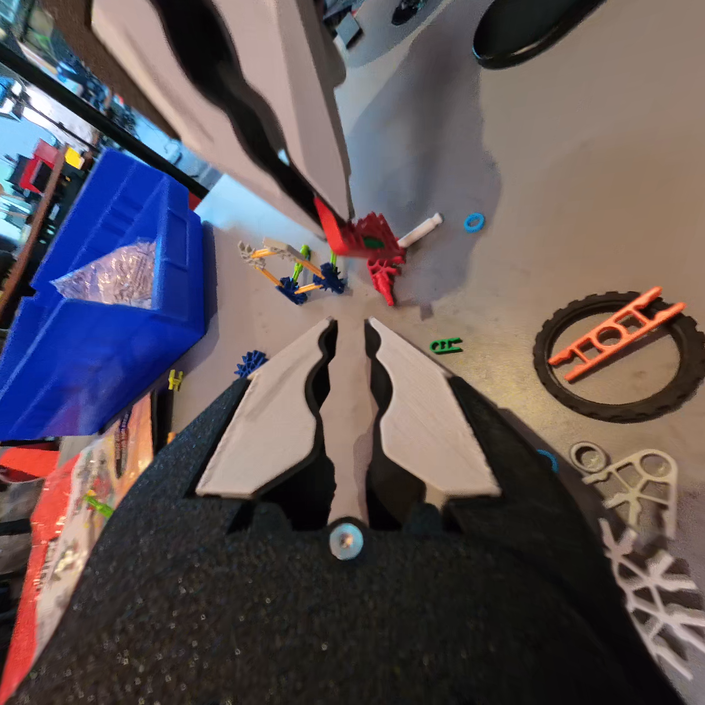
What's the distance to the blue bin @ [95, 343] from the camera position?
approximately 24.5 centimetres
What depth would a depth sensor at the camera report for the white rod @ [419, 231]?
approximately 16.4 centimetres
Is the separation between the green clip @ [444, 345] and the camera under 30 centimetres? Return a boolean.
true
